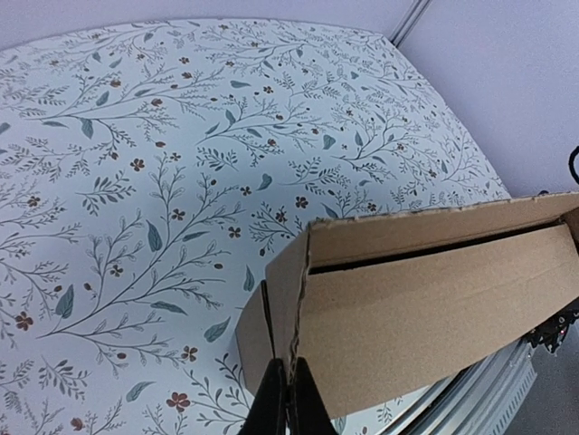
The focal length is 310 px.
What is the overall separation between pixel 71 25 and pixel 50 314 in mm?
470

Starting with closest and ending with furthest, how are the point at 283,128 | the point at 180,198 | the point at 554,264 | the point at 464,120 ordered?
the point at 554,264 → the point at 180,198 → the point at 283,128 → the point at 464,120

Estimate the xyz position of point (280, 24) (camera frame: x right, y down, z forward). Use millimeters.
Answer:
(-12, -406, 581)

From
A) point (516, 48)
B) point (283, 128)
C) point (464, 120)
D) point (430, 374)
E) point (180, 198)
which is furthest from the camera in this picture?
point (464, 120)

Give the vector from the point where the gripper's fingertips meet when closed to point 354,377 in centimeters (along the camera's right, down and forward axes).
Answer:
(2.6, 1.3, 1.6)

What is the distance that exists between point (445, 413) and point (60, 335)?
1.429 ft

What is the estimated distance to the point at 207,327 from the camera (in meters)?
0.267

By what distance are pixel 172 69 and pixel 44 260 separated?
321mm

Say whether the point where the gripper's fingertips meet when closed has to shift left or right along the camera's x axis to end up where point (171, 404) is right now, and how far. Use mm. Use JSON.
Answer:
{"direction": "left", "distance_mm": 101}

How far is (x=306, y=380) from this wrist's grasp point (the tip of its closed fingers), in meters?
0.022

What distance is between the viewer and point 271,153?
0.392 meters

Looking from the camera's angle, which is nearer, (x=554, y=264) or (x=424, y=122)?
(x=554, y=264)

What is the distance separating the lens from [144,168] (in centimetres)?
32.0

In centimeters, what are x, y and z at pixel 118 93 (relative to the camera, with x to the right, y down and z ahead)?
(-22.9, -16.1, 35.5)

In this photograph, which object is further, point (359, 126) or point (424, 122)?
point (424, 122)

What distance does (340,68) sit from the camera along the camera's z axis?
562 millimetres

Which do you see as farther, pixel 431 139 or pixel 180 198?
pixel 431 139

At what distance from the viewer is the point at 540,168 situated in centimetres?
55.4

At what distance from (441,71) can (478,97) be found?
13.1 cm

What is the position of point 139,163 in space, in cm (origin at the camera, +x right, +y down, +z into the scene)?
(-16.7, -5.6, 32.0)

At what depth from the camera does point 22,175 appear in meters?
0.259

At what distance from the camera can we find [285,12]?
580 millimetres

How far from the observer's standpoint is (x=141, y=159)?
323mm

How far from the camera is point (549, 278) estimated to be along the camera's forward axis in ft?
0.564

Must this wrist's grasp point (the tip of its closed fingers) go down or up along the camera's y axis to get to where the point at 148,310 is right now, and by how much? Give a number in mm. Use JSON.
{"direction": "down", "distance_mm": 37}

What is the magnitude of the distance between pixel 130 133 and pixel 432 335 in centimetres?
36.5

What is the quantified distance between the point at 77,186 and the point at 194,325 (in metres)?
0.195
